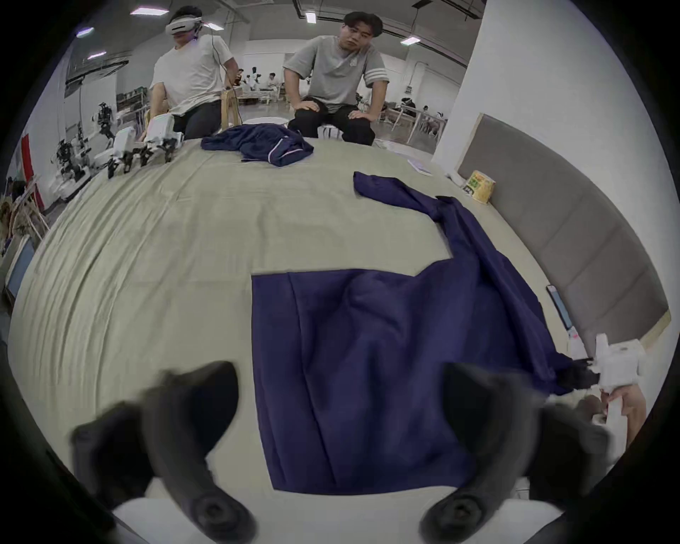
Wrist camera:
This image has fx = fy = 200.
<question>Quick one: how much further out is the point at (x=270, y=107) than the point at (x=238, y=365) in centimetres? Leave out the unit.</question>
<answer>447.4</answer>
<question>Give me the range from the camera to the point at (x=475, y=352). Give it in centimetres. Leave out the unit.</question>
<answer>22.6</answer>
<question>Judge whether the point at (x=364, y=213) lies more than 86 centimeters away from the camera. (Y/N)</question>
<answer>N</answer>
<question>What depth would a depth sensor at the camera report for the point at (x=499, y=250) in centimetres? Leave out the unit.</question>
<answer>44.8</answer>
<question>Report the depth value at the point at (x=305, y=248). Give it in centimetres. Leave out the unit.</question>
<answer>30.5</answer>
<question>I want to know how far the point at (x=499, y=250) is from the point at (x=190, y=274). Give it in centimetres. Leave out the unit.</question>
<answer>69.3</answer>
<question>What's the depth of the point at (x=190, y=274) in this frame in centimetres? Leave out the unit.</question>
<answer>23.4</answer>
